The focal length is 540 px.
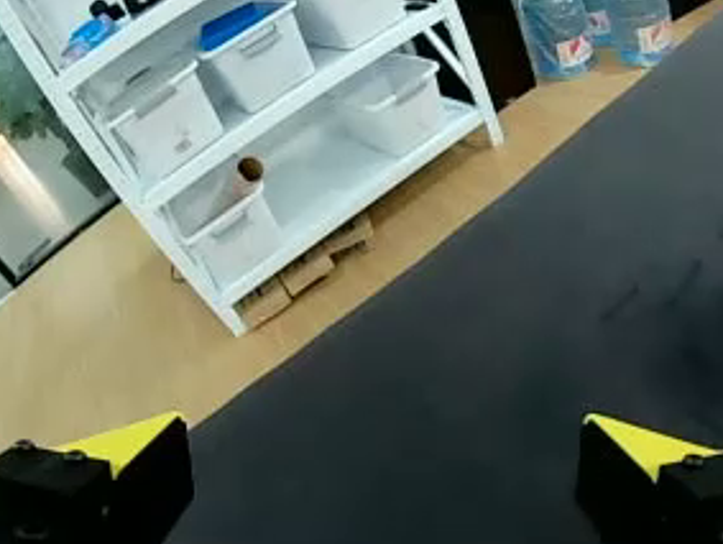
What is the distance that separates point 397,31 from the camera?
4.842 feet

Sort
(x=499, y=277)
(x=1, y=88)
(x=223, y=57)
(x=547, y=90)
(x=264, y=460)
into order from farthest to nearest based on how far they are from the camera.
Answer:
(x=1, y=88), (x=547, y=90), (x=223, y=57), (x=499, y=277), (x=264, y=460)

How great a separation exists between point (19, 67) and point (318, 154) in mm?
1783

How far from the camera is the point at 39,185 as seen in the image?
103.40 inches

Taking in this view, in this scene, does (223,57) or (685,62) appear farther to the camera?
(223,57)

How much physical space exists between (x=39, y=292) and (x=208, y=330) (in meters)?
1.47

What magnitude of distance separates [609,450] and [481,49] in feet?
6.40

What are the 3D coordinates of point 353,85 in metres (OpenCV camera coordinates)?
(-0.028, -0.615, 1.705)

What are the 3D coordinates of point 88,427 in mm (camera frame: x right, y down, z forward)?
(-964, 567, 1677)

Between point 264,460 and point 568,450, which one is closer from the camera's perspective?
point 568,450

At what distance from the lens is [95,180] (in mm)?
2787

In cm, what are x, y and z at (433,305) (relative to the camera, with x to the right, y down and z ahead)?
(6.2, 2.9, 46.3)

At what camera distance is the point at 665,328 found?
347 millimetres

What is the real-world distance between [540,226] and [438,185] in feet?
4.46

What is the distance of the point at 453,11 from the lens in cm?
153.0

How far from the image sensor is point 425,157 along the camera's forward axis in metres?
1.72

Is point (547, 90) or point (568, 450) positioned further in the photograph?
point (547, 90)

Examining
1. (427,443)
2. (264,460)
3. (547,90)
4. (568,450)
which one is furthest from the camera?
(547,90)

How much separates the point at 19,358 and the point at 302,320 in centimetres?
159.1

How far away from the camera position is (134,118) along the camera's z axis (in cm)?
125.6

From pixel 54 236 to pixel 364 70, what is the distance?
2.18 m

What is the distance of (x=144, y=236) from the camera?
2.50 meters

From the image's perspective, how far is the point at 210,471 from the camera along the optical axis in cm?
42.5
